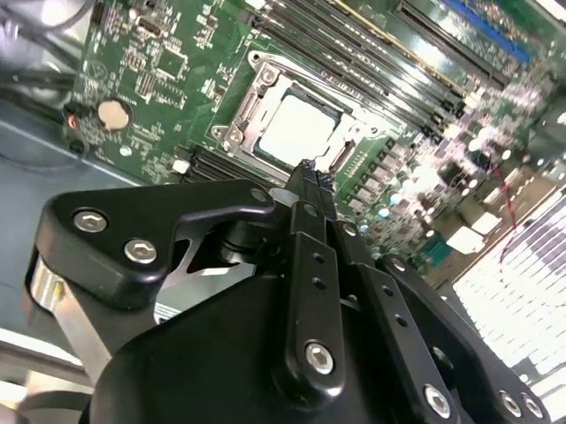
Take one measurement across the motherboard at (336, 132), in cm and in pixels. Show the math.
True size ≈ 33.0 cm
Edges: (65, 132), (531, 132)
Apparent size = 531 − 65 = 466 px
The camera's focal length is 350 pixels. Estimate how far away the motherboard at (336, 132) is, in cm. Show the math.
Depth = focal length × true size / apparent size = 350 × 33.0 / 466 = 24.8 cm
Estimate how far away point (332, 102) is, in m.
0.234
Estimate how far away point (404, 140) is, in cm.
25.0
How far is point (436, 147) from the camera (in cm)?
25.3
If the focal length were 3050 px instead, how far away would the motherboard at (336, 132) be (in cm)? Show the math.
Depth = focal length × true size / apparent size = 3050 × 33.0 / 466 = 216.0 cm
